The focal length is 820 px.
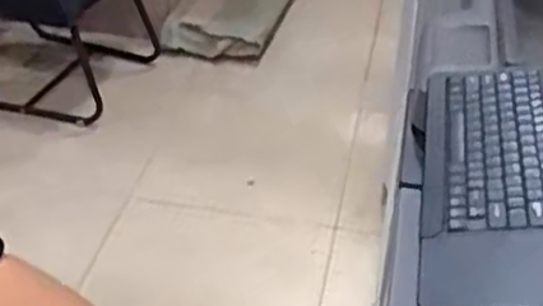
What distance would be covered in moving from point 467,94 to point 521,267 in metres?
0.247

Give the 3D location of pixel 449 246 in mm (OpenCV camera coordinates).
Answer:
(142, 75, 648)

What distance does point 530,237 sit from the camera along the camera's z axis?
2.089 feet

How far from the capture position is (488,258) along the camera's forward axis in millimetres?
632

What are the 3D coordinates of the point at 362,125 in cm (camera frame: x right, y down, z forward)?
(31.7, -9.5, 282.2)

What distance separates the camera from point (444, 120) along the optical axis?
0.801m

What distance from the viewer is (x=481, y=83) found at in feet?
2.726

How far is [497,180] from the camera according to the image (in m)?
0.697

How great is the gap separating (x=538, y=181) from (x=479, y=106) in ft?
0.457

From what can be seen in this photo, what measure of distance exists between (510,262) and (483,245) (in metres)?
0.027

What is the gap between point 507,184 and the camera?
682mm

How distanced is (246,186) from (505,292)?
2.161 metres

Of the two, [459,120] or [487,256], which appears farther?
[459,120]

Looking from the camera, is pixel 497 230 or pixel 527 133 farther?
pixel 527 133

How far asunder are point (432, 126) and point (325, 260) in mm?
1768

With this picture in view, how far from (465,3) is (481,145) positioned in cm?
48.4

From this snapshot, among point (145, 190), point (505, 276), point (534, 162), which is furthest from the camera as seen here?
point (145, 190)

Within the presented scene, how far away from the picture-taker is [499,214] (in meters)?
0.660

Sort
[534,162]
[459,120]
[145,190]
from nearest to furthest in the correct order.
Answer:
[534,162], [459,120], [145,190]

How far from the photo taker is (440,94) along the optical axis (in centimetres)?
84.4

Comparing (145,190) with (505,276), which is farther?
(145,190)

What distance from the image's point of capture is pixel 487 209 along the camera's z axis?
668mm

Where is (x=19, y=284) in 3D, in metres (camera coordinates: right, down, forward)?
(-0.109, 0.057, 0.361)
